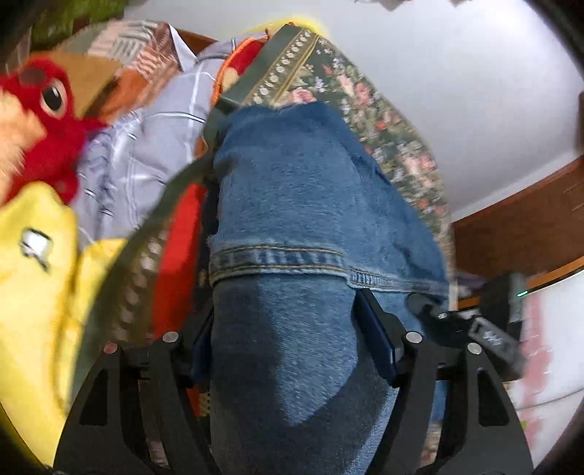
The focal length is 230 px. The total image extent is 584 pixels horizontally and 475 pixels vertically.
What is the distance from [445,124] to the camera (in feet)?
3.533

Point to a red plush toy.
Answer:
(47, 121)

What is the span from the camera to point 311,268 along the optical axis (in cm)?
9.5

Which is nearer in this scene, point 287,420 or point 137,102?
point 287,420

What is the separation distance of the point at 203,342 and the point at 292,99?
0.306 meters

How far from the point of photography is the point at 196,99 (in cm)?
23.2

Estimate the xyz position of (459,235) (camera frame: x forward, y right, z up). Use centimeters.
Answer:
(176.4, 164.7, -0.1)

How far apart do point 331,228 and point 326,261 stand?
1.9cm

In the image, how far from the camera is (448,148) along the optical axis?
124.5 cm

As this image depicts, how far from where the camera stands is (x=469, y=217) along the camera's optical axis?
171.0 cm

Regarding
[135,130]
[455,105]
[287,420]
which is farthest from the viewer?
[455,105]

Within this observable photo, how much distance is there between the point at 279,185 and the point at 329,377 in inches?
3.68

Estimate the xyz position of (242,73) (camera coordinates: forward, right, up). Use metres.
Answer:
(0.246, -0.069, 0.225)

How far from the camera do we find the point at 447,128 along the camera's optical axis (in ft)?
3.605

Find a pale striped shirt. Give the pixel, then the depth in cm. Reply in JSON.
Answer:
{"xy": [146, 146], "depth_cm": 21.0}

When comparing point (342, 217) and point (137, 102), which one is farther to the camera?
point (137, 102)

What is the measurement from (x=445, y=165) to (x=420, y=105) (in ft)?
2.063

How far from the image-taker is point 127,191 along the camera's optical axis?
0.649 feet

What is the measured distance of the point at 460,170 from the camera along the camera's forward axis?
54.85 inches
